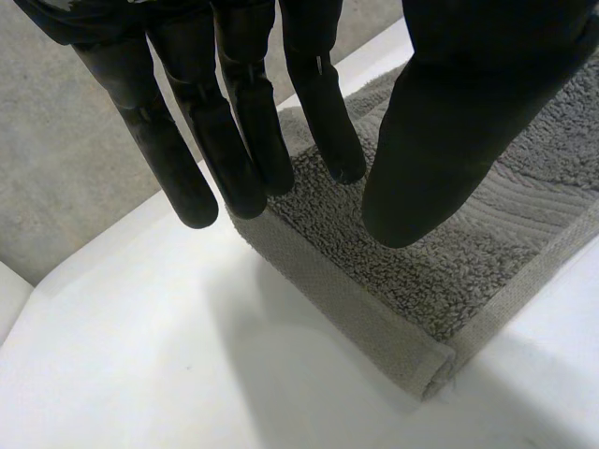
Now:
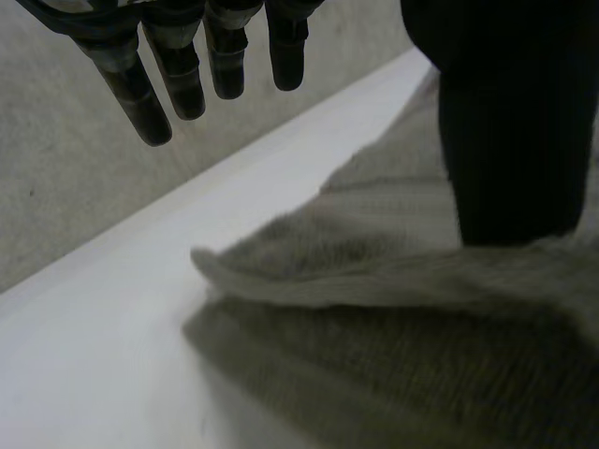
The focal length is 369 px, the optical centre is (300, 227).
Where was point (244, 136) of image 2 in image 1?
[371, 27]
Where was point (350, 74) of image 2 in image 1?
out of view
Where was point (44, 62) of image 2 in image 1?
out of view
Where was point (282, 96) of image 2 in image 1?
out of view
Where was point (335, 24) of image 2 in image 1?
out of view
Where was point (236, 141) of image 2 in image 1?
[362, 33]
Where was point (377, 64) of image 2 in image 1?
out of view
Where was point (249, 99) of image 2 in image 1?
out of view
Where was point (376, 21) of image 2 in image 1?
out of view
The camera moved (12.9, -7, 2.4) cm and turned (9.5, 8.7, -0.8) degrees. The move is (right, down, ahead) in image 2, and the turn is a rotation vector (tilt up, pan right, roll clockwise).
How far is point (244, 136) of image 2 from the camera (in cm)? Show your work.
Match in image 1: (371, 27)
Lens distortion: small
Without the rotation = (371, 27) rotated by (-9.5, -8.7, 0.8) degrees = (313, 103)
Disparity in x = 313 - 244 = 69 px
Pixels from centre = 313 - 300 = 13 px
Depth = (focal length * move right - pixels from centre * move ahead) / disparity = (369 * 12.9 - 13 * 2.4) / 69 = (4760.1 - 31.2) / 69 = 4728.9 / 69 = 68.5 cm
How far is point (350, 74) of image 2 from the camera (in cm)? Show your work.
Match in image 1: out of view, so can't triangulate
Depth by eye: about 77.3 cm
